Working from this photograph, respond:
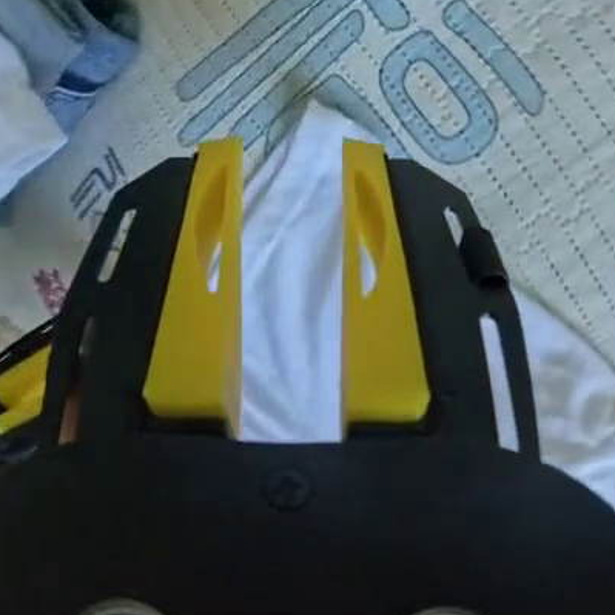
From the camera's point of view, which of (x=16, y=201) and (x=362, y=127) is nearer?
(x=362, y=127)

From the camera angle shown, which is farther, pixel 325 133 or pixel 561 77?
pixel 325 133

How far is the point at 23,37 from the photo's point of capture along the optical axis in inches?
5.39

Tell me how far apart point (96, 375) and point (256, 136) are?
0.531 ft

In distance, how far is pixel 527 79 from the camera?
0.483ft

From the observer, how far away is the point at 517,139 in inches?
6.29

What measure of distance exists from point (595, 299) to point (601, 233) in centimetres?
3.1

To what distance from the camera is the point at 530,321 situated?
19.1 centimetres

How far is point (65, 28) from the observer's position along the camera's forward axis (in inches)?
5.89

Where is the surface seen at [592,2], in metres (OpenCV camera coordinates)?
(0.120, -0.111, 0.122)

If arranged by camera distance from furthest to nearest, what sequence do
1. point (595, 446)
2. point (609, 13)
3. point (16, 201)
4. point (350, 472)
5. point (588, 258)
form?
point (16, 201), point (595, 446), point (588, 258), point (609, 13), point (350, 472)

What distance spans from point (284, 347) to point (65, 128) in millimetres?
188

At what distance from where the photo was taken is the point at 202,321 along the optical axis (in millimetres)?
75

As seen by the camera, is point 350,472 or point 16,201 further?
point 16,201

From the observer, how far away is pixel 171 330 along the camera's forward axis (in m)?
0.074

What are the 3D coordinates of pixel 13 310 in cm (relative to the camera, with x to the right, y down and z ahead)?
(-26.6, 2.1, 35.2)

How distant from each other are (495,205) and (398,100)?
0.063m

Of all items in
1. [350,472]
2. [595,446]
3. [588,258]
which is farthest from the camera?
[595,446]

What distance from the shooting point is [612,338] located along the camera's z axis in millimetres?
181

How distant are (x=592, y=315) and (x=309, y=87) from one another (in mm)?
170

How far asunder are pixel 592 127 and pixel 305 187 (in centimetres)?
13.3

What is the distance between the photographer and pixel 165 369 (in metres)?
0.070

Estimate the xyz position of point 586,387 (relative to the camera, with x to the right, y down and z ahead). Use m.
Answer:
(0.135, 0.049, 0.195)
